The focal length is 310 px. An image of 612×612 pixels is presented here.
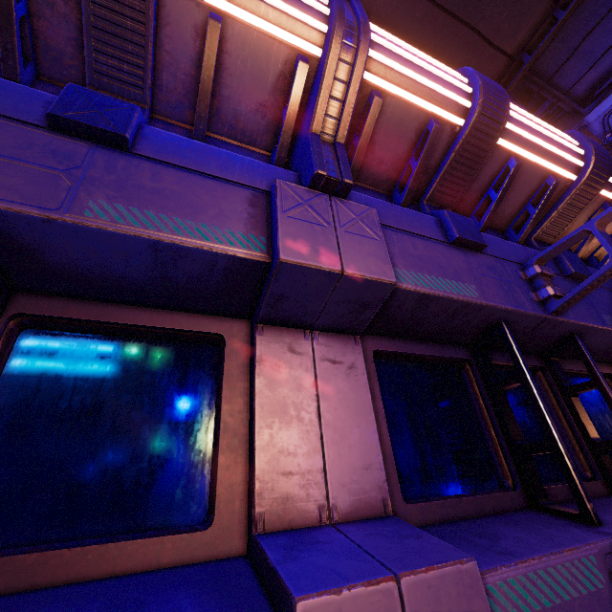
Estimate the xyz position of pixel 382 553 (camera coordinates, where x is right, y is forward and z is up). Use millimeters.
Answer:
(344, 1384, -1118)

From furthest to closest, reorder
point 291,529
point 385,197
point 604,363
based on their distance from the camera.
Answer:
point 604,363
point 385,197
point 291,529

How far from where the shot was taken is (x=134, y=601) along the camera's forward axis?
1202 millimetres

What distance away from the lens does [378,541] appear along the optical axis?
1.50m

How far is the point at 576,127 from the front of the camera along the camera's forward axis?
985 centimetres

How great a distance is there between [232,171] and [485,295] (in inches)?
93.9

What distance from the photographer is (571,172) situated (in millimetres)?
3633

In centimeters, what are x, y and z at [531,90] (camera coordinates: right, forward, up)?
(4395, 5972, 4208)

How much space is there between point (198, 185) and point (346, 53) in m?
1.58

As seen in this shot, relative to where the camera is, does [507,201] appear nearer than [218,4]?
No

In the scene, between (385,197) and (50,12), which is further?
(385,197)

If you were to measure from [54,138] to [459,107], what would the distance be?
328 centimetres

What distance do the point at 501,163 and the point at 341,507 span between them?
3714 millimetres

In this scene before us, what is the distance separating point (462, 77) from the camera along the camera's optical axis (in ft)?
9.78

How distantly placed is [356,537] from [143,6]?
3.43 m

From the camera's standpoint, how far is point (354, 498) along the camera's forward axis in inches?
71.8

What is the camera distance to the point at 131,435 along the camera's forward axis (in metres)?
1.80

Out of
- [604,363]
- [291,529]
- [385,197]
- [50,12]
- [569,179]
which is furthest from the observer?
[604,363]

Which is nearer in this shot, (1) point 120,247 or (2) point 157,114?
(1) point 120,247

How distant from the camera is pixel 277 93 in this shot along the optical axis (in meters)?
2.54

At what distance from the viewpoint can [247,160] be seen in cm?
238

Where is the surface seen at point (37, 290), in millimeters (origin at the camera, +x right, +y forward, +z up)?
(-1585, 1809, 93)

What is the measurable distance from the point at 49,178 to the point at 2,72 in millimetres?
1036
